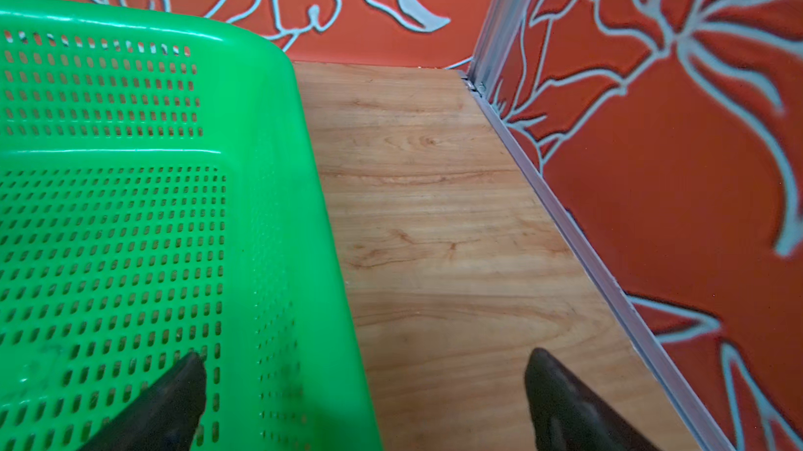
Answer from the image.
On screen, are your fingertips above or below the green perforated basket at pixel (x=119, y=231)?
below
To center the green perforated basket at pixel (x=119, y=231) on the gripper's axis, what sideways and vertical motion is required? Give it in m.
0.169 m to the left, then 0.041 m down
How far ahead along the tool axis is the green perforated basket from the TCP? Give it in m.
~0.122 m
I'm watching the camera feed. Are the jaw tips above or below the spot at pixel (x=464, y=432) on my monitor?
above
